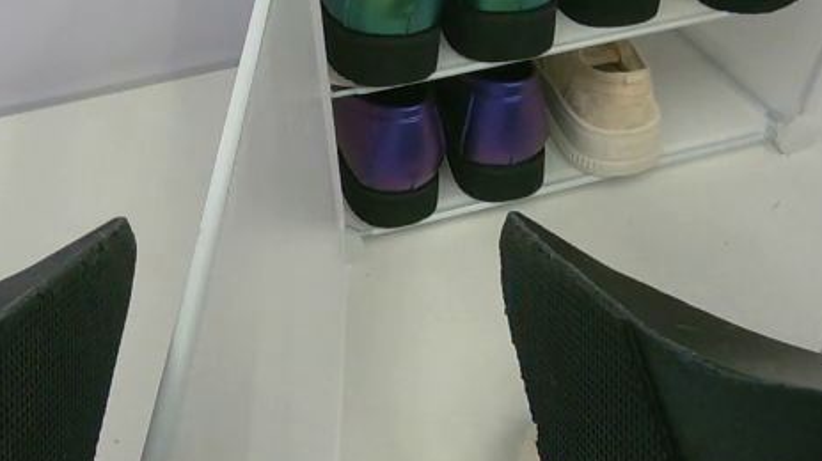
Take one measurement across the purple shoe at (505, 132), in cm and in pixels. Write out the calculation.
Real size ~ 7.7 cm
Edge pixels: (448, 142), (548, 126)
Size in pixels = sqrt((548 - 448)**2 + (142 - 126)**2) = 101 px
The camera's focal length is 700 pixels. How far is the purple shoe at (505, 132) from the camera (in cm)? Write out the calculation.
Distance from the camera = focal length * real size / size in pixels = 700 * 7.7 / 101 = 53.4 cm
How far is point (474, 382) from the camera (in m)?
0.470
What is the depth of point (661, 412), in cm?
7.7
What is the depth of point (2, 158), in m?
0.669
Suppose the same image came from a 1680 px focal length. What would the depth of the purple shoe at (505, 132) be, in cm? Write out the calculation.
Distance from the camera = focal length * real size / size in pixels = 1680 * 7.7 / 101 = 128.1 cm
